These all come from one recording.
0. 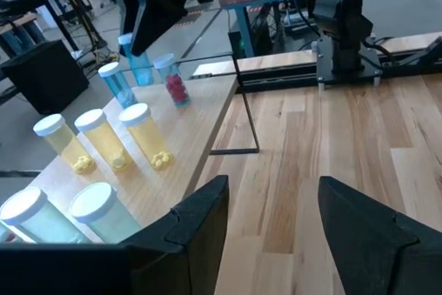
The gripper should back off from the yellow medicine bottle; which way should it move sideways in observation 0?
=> right
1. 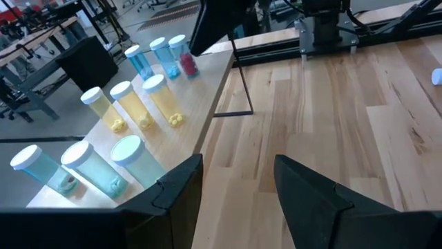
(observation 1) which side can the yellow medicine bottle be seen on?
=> left
